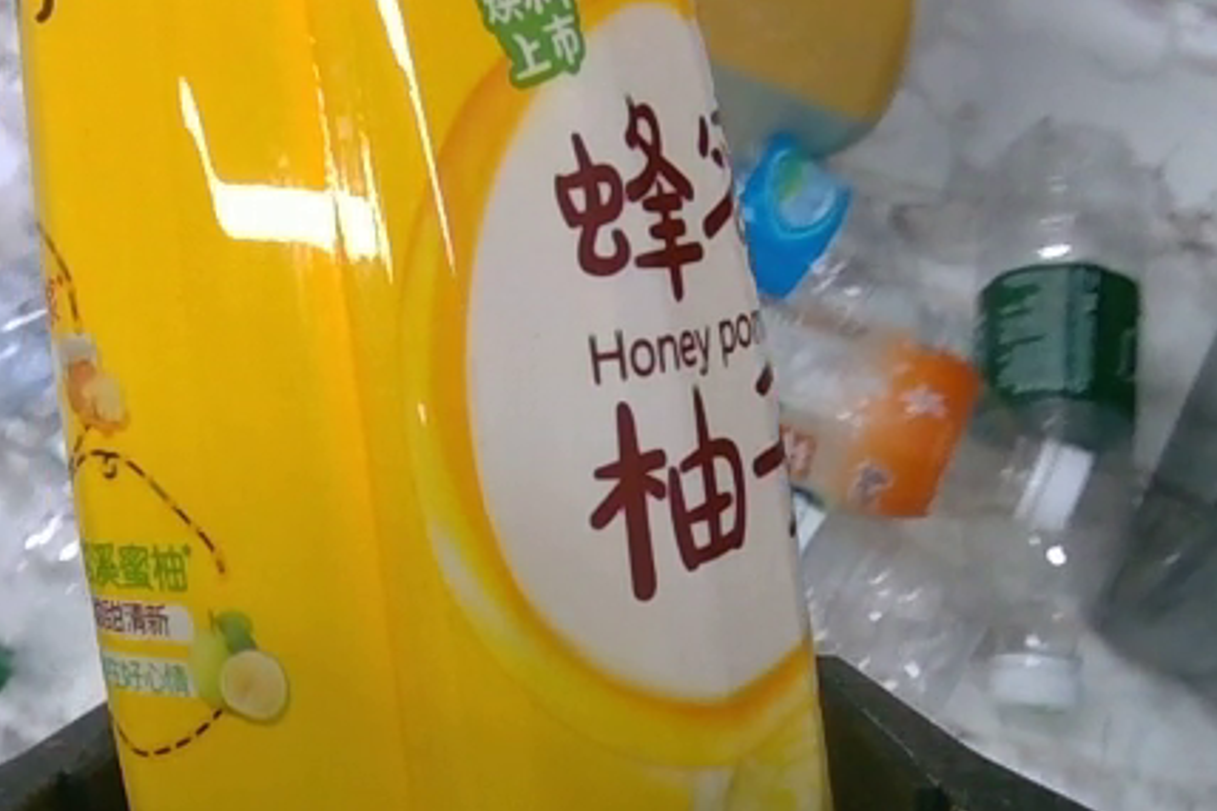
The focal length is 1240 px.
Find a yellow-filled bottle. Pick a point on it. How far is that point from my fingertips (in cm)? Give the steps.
Where the fingertips would meet: pixel (504, 676), depth ~ 14.9 cm
Yellow-filled bottle: pixel (430, 456), depth ~ 8.5 cm
Forward = object depth - fingertip depth = 8.5 - 14.9 = -6.4 cm
Right of the fingertips ~ -0.2 cm
Down from the fingertips ~ -2.3 cm
Distance = sqrt(forward**2 + right**2 + down**2) = sqrt((-6.4)**2 + (-0.2)**2 + (-2.3)**2) = 6.8 cm
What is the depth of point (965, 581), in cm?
45.8
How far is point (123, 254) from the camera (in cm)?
8.6
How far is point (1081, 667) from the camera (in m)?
0.485
